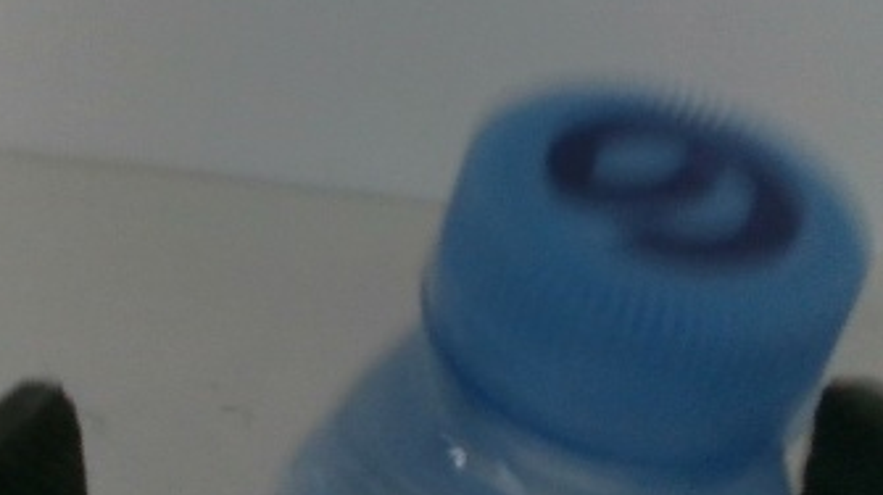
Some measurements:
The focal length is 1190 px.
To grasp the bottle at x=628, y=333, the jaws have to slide right.
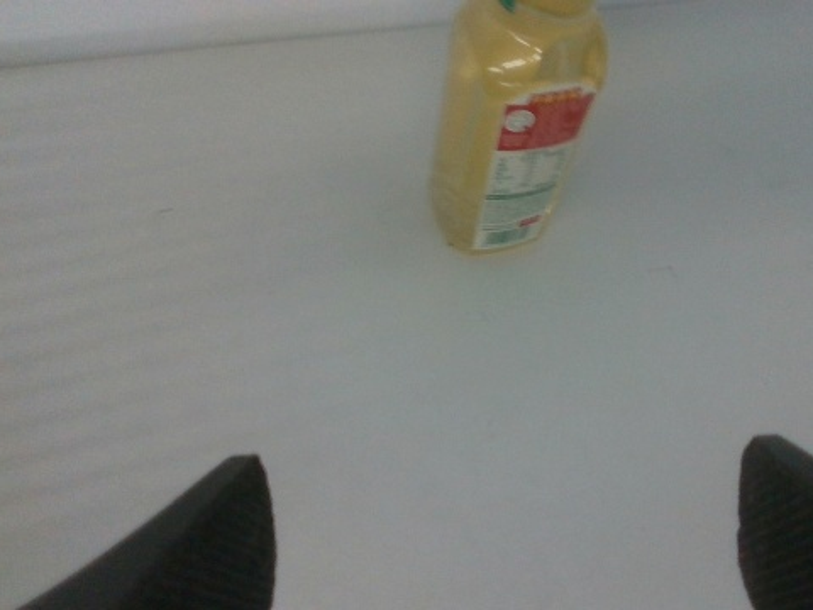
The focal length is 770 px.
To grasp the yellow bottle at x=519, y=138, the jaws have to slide right.
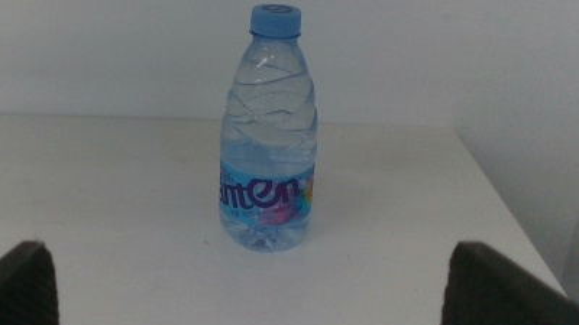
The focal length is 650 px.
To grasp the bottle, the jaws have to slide right.
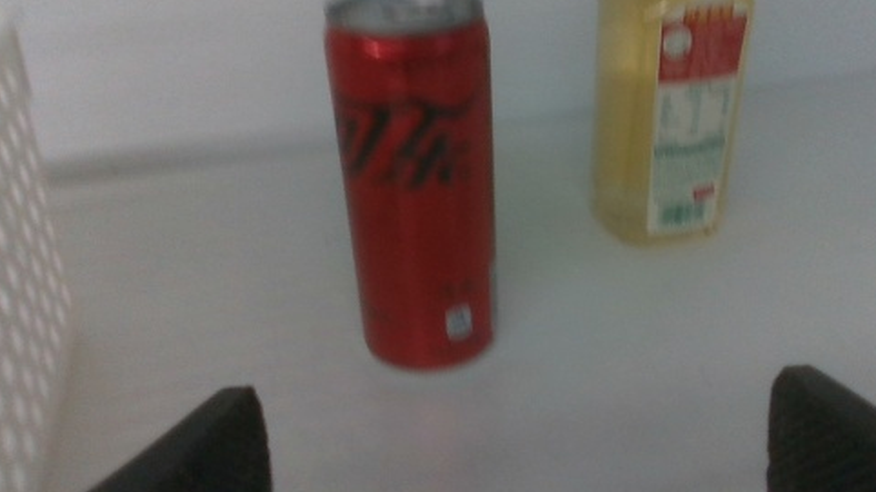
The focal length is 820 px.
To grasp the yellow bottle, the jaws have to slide right.
